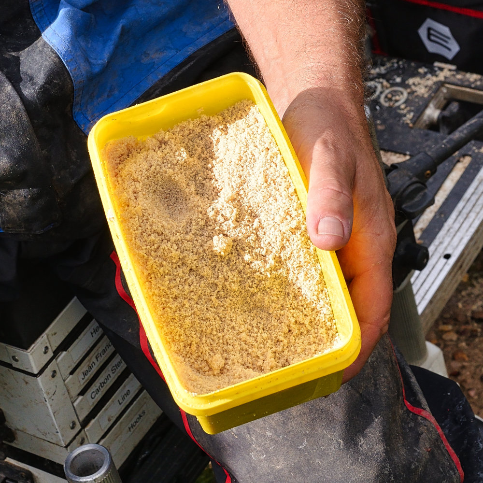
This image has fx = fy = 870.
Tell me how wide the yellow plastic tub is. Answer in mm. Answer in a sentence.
To fit around the yellow plastic tub, the fingers should spread 114 millimeters.
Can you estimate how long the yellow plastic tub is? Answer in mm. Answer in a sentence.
The estimate for the length of the yellow plastic tub is 185 millimeters.
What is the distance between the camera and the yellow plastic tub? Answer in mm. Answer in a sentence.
The z-distance from the camera to the yellow plastic tub is 481 millimeters.
